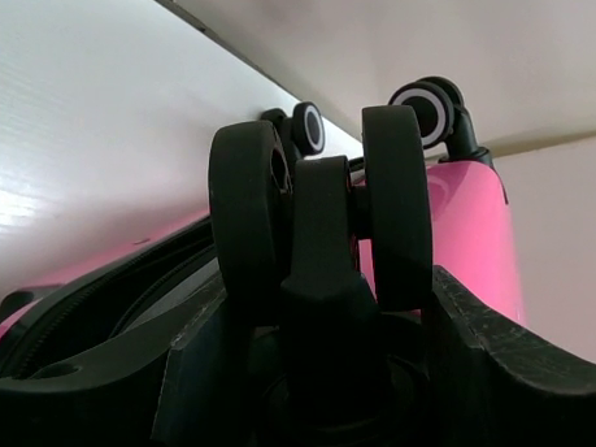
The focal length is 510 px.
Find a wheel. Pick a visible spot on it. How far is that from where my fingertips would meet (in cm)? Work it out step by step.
Where the fingertips would meet: pixel (338, 273), depth: about 14.9 cm
Wheel: pixel (394, 155), depth: about 12.5 cm
Forward = object depth - fingertip depth = 12.5 - 14.9 = -2.4 cm
Right of the fingertips: about 1.5 cm
Down from the fingertips: about -3.2 cm
Total distance = sqrt(forward^2 + right^2 + down^2) = sqrt((-2.4)^2 + 1.5^2 + (-3.2)^2) = 4.3 cm
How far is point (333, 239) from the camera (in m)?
0.12
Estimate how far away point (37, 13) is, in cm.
30.8
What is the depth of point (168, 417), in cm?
8.1
